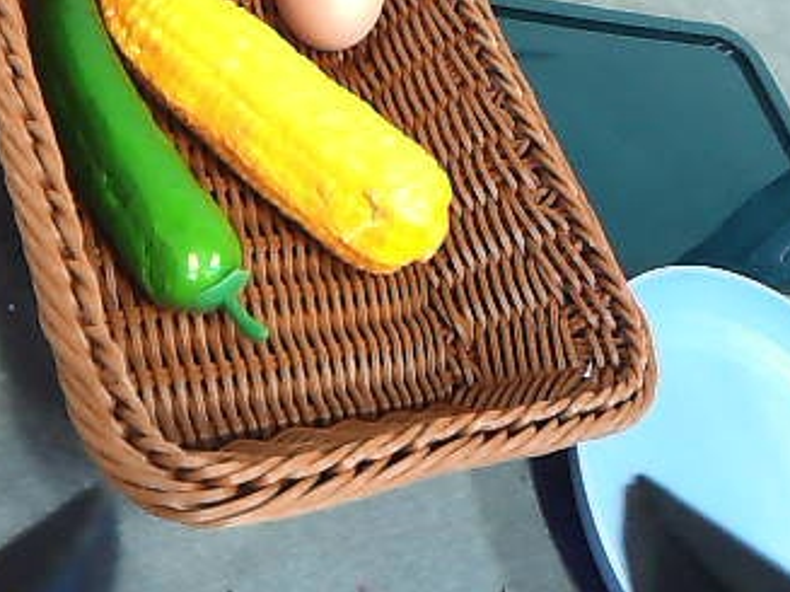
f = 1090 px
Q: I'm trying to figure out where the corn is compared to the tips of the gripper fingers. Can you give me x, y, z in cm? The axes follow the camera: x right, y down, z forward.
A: (-2.8, -6.9, 23.1)
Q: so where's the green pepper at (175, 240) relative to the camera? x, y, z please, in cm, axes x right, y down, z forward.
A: (-5.8, -0.2, 32.0)
